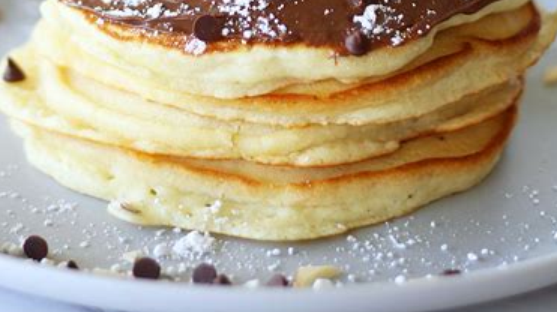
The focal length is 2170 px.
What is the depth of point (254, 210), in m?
0.444
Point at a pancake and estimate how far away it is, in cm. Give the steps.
Position in the image: (280, 80)
Edges: (0, 107), (545, 48)
Apparent span = √((545 - 0)² + (107 - 48)²) = 548 px
Actual span ≈ 11.2 cm
Depth = focal length · actual span / apparent span = 2170 · 11.2 / 548 = 44.4 cm
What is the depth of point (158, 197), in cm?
44.5
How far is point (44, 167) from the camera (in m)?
0.460
